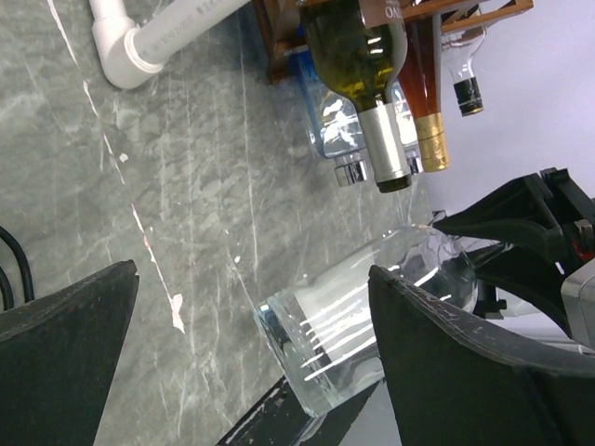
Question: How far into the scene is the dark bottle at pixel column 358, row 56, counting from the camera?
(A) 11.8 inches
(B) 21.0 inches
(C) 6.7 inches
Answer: (A) 11.8 inches

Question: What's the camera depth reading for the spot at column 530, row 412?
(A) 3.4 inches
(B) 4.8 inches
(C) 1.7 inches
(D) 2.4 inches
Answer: (D) 2.4 inches

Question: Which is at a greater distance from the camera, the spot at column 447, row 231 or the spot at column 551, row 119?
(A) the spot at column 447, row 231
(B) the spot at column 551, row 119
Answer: (B) the spot at column 551, row 119

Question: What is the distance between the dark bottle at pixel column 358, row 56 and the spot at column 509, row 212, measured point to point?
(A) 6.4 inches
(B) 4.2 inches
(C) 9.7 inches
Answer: (A) 6.4 inches

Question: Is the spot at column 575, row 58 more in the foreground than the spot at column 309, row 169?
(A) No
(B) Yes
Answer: (A) No

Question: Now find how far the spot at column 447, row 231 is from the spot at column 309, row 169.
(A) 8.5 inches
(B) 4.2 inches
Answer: (A) 8.5 inches

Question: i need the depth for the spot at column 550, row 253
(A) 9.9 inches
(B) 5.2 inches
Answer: (A) 9.9 inches

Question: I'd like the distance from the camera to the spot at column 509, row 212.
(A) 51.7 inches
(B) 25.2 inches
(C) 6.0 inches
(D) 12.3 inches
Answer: (D) 12.3 inches

